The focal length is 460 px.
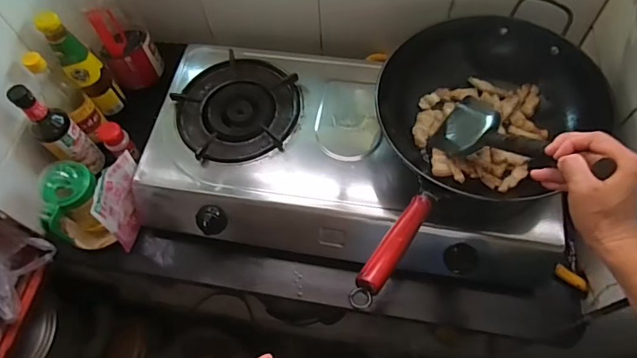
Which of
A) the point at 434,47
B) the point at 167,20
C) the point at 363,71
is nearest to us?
the point at 434,47

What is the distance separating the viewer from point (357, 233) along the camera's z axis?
0.757 metres

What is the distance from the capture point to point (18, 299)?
0.781 metres

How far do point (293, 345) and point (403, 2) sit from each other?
93.6 centimetres

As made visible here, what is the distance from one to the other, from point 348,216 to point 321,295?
145mm

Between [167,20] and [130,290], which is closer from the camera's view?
[167,20]

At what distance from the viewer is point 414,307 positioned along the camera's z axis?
2.959ft

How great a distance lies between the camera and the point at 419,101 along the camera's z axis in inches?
30.46

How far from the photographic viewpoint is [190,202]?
0.769m

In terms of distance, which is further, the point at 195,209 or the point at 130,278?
the point at 130,278

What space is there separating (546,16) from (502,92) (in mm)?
132

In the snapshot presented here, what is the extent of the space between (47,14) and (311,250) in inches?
22.57

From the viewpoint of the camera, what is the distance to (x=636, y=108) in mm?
634

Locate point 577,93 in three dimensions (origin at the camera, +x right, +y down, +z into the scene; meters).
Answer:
(0.392, -0.129, 0.690)

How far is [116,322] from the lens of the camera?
118.5 centimetres

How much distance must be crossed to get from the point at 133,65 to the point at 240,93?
9.21 inches

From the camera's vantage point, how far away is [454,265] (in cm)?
70.8

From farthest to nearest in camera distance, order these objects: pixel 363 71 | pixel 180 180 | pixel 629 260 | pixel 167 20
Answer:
pixel 167 20
pixel 363 71
pixel 180 180
pixel 629 260

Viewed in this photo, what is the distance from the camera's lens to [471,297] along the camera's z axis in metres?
0.851

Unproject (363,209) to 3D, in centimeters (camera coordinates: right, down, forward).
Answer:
(7.4, 5.0, 75.6)

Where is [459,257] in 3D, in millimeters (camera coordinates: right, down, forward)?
(218, 122, 707)

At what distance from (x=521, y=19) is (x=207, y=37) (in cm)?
62.7

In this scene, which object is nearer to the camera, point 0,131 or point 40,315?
point 0,131
